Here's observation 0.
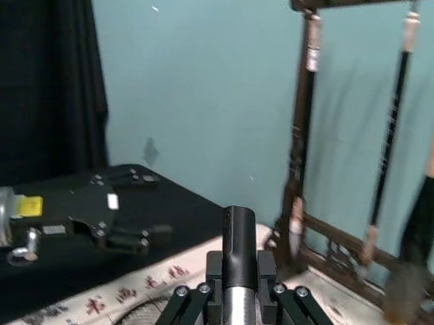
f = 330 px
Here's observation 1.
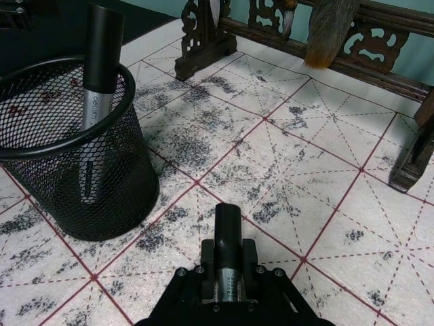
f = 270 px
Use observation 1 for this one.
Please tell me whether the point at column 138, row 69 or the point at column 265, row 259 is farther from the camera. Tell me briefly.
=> The point at column 138, row 69, by depth.
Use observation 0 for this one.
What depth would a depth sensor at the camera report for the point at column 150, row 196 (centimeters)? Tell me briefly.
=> About 65.0 centimeters.
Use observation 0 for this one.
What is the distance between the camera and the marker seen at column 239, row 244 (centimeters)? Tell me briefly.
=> Depth: 16.4 centimeters.
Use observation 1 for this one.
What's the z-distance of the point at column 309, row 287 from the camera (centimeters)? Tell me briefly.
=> 16.7 centimeters.
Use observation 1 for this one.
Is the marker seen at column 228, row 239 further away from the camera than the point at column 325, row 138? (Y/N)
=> N
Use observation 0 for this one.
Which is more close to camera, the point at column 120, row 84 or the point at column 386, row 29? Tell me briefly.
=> Going with the point at column 386, row 29.
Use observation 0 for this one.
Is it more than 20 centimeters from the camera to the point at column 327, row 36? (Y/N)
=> Y
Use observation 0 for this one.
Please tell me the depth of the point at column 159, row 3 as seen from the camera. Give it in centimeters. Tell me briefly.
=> 64.8 centimeters, roughly.
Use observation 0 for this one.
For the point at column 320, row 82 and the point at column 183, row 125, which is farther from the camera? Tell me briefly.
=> Looks like the point at column 183, row 125.
